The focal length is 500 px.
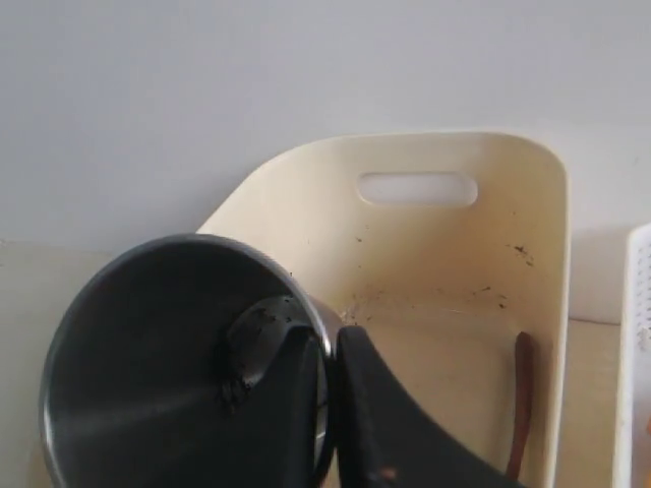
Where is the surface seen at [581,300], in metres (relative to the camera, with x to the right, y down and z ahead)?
(0.168, 0.049, 0.329)

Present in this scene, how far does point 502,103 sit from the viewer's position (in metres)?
0.27

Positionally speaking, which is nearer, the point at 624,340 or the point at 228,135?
the point at 624,340

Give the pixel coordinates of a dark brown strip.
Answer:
[524,408]

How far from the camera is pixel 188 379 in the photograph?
0.16 meters

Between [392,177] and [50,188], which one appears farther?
[50,188]

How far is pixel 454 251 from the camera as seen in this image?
332 mm

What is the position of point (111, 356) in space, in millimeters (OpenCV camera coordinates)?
(-59, 37, 142)

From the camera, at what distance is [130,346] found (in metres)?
0.15

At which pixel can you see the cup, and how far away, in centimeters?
(154, 356), 15.4 centimeters

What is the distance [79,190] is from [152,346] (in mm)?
393

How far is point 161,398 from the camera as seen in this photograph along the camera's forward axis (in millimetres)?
153

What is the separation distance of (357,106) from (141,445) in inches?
8.66

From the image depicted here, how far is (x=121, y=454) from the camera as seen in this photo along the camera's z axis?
136 millimetres

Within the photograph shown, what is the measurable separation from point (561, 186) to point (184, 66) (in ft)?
0.80

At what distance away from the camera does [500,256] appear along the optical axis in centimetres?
31.4

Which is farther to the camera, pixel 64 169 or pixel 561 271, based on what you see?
pixel 64 169

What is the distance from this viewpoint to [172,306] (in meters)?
0.15

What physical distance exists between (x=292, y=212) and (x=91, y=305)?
20.3 cm
